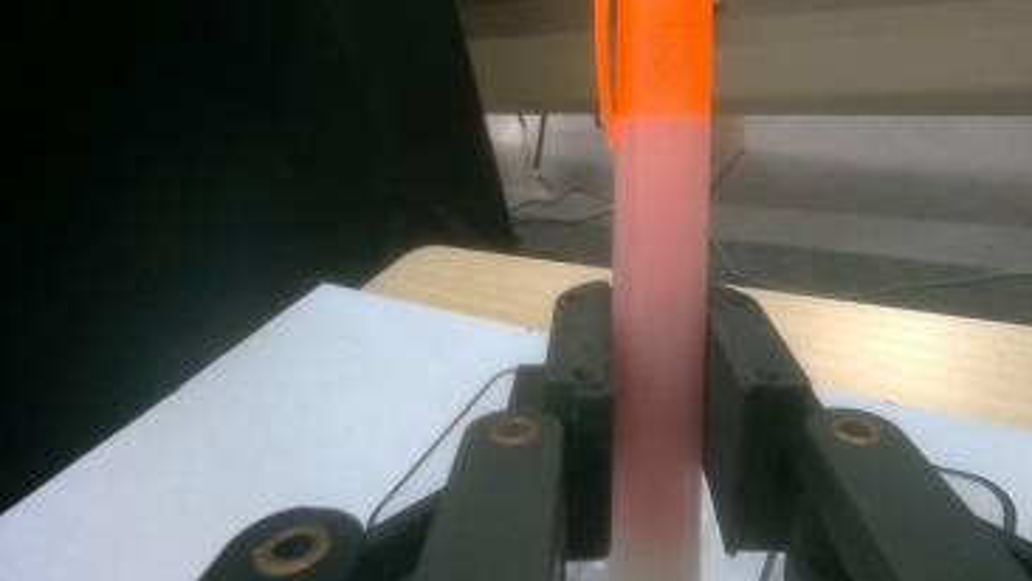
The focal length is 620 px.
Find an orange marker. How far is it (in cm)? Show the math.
Position in the image: (658, 114)
Endpoints: (616, 290), (706, 290)
Size in the image = 706 - 616 = 90 px
Actual size ≈ 1.3 cm
Distance from the camera = focal length * actual size / size in the image = 620 * 1.3 / 90 = 9.0 cm
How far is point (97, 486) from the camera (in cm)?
32.3
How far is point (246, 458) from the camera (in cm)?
32.1
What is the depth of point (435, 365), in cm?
35.8
